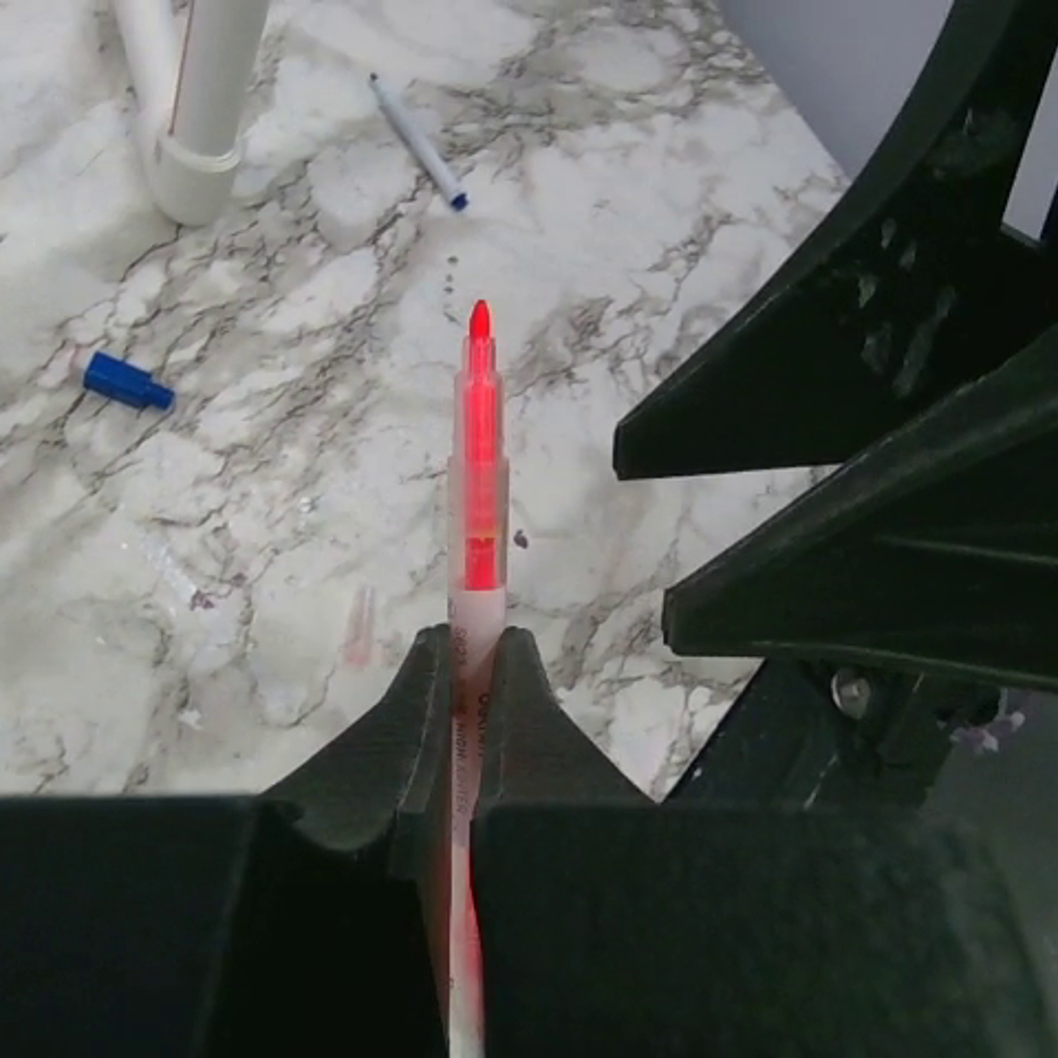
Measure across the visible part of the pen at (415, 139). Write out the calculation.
Real span ≈ 8.7 cm
Edge pixels: (370, 78), (464, 206)
Span in pixels = √((464 − 370)² + (206 − 78)²) = 159 px
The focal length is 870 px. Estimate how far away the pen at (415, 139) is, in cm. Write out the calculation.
Distance = focal length × real span / span in pixels = 870 × 8.7 / 159 = 47.6 cm
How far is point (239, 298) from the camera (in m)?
0.392
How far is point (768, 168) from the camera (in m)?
0.623
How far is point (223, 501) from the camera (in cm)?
36.0
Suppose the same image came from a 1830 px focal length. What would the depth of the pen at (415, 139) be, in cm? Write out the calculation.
Distance = focal length × real span / span in pixels = 1830 × 8.7 / 159 = 100.1 cm
